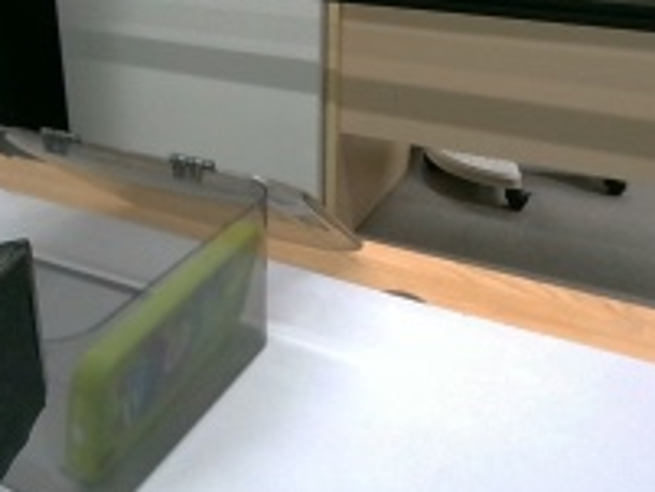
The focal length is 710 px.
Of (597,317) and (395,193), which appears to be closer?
(597,317)

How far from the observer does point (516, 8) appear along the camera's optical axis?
40.45 inches

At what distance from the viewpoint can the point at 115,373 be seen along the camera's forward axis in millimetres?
287

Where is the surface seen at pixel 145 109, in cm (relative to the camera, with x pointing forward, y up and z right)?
(177.5, 34.8, -46.4)

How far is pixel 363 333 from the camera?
43.8 cm

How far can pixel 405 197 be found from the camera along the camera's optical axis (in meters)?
2.079

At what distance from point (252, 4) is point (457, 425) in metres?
1.346

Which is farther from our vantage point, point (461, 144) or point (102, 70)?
point (102, 70)

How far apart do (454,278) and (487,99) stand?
99.4 cm

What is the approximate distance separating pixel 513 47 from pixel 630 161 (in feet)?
1.055

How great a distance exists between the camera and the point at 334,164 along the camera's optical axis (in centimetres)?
165.6

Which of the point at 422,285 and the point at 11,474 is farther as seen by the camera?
the point at 422,285

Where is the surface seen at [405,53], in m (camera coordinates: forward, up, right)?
(1.470, 0.402, 0.163)

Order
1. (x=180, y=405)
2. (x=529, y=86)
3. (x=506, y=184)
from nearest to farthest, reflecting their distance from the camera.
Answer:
(x=180, y=405) < (x=529, y=86) < (x=506, y=184)

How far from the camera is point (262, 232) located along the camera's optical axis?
0.381 m

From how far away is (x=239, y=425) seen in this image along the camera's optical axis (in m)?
0.365

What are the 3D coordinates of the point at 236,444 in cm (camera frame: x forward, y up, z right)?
(35.2, -9.8, -4.5)

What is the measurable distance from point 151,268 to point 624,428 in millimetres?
303

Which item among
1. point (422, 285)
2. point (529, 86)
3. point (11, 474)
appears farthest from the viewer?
point (529, 86)

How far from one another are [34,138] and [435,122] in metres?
1.165

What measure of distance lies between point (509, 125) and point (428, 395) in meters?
1.162

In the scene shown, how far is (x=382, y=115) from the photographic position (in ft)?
5.136

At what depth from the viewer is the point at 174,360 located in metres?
0.326
